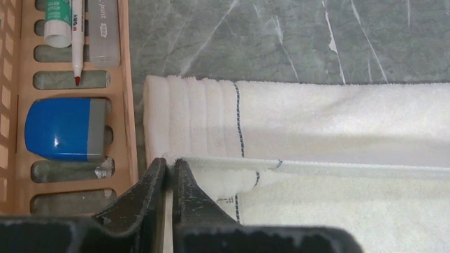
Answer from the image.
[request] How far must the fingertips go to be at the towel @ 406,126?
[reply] 0.250 meters
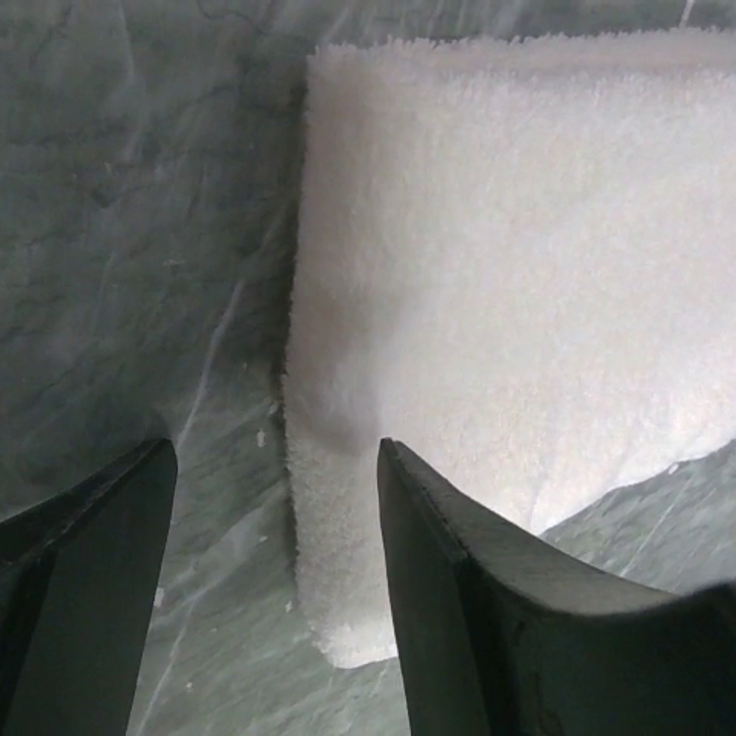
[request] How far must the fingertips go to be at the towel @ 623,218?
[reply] 0.109 meters
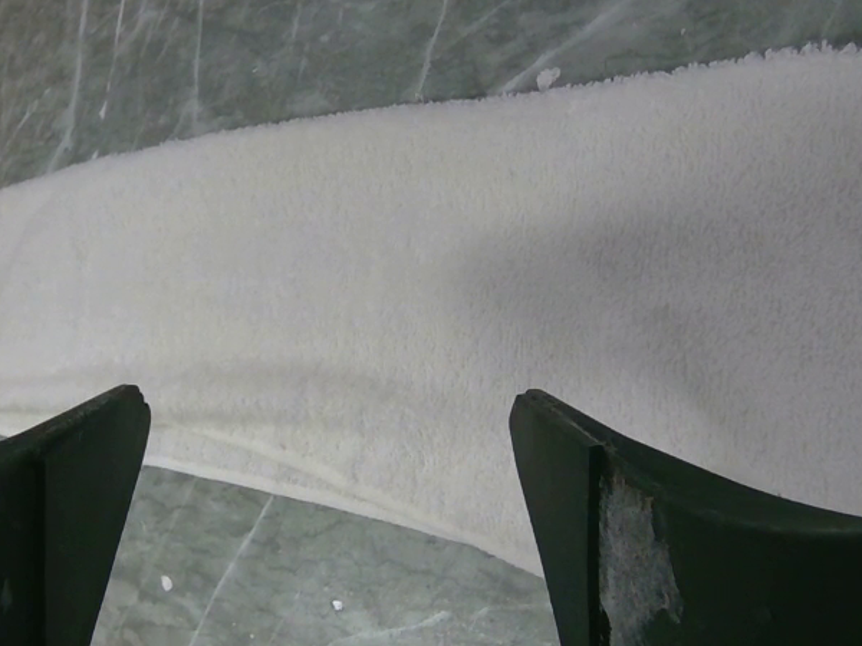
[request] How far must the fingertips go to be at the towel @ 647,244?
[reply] 0.112 meters
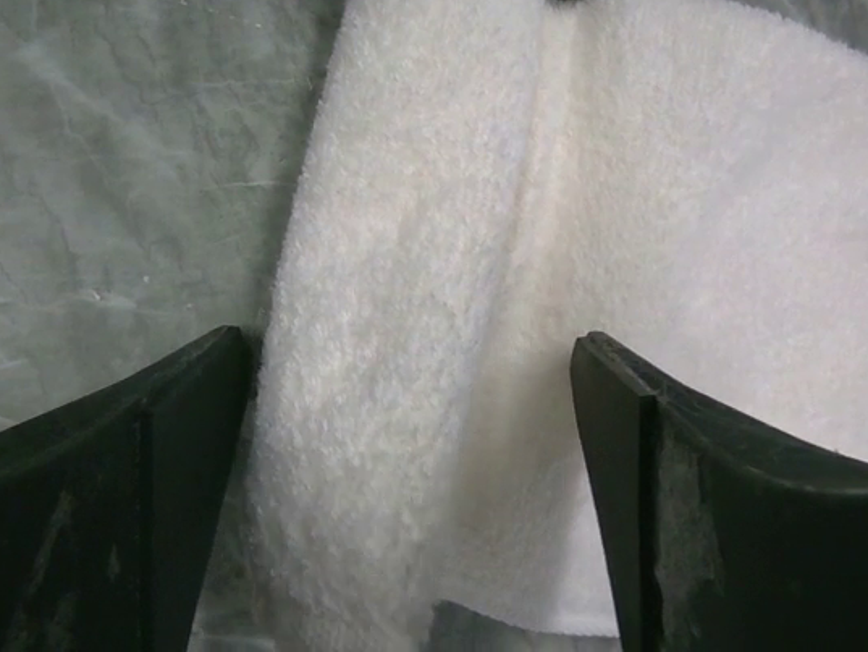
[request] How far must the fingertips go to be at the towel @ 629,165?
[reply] 0.067 meters
